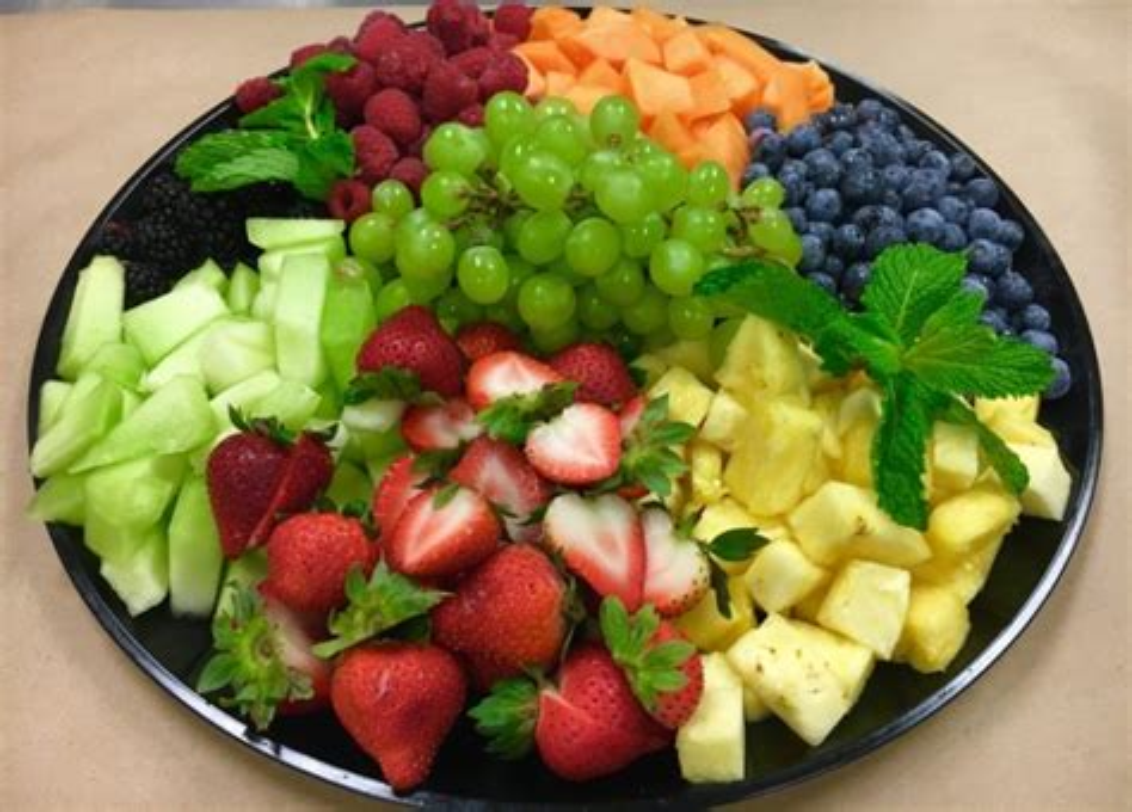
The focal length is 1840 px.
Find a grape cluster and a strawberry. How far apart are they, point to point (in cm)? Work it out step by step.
Grape cluster: pixel (564, 228), depth ≈ 64.4 cm
Strawberry: pixel (400, 705), depth ≈ 57.2 cm
Gap in the image plane ≈ 16.4 cm
Depth gap = 64.4 − 57.2 = 7.2 cm
Distance = √(gap in the image plane² + depth gap²) = √(16.4² + 7.2²) = 17.9 cm
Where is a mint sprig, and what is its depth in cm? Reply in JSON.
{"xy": [901, 359], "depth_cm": 63.3}
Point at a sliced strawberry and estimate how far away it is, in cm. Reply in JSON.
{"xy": [600, 543], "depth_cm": 59.2}
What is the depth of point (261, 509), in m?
0.613
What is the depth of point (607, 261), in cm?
64.5
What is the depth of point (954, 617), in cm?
61.9
